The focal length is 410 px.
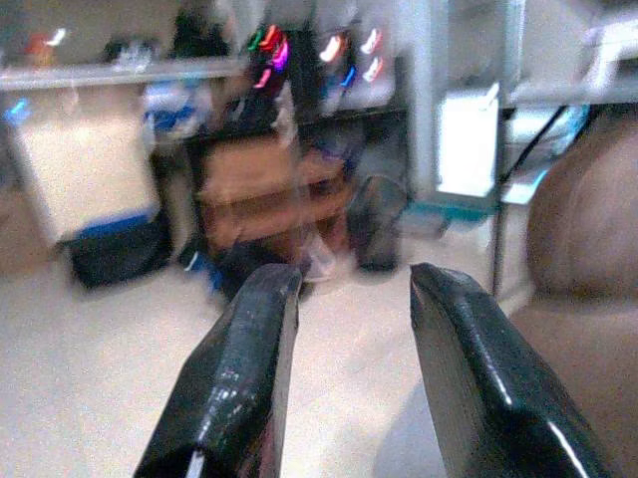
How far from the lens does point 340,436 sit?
925 millimetres

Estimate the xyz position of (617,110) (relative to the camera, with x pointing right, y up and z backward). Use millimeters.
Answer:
(697, 312, -959)

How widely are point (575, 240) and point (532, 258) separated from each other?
7.7cm

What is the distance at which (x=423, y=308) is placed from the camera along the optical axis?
0.088 m

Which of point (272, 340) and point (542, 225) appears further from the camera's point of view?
point (542, 225)

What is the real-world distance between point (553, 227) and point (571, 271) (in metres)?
0.081

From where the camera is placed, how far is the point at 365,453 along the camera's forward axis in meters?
0.880

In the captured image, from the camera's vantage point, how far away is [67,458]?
944mm

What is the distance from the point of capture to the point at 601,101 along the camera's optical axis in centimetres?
94.0

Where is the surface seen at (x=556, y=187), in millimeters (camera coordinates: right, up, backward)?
(416, 95, -723)

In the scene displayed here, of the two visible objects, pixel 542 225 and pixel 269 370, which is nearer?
pixel 269 370

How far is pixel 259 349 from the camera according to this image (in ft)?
0.207

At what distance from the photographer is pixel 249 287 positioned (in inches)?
3.10

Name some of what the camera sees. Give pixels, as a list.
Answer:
- wooden shelf [269, 189]

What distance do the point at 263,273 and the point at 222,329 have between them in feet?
0.072

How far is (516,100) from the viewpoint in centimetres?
108.4

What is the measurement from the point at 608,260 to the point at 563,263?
71mm
